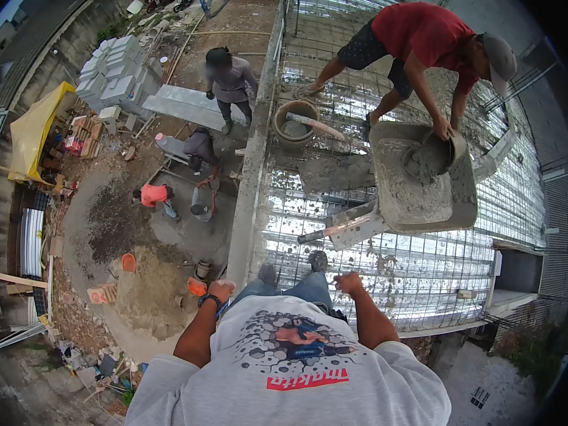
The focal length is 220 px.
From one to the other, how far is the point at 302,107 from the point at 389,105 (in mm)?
634

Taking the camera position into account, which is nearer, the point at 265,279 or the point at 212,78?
the point at 265,279

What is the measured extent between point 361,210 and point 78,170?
23.800ft

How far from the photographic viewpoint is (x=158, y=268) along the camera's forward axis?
153.89 inches

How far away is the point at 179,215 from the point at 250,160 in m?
2.987

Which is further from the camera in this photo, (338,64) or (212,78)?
(212,78)

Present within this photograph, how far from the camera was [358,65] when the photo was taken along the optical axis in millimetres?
1119

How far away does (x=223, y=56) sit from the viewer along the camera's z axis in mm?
1480

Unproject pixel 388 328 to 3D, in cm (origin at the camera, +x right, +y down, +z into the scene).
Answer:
(25.5, 27.0, 42.3)

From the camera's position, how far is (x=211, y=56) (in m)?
1.473

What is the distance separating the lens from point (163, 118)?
4.883 metres

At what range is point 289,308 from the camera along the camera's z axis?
45.6cm

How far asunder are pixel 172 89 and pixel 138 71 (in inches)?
94.28

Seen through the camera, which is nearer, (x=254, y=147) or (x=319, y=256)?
(x=319, y=256)

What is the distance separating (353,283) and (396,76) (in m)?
1.259

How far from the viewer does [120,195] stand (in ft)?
13.786

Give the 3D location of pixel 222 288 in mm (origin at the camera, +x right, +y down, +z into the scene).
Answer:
(-192, 240, 648)

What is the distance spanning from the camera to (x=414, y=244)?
57.69 inches

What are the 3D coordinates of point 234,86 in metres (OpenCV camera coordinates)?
(-0.475, -1.289, 1.915)

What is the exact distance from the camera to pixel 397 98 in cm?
114.5

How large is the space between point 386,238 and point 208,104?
3002mm
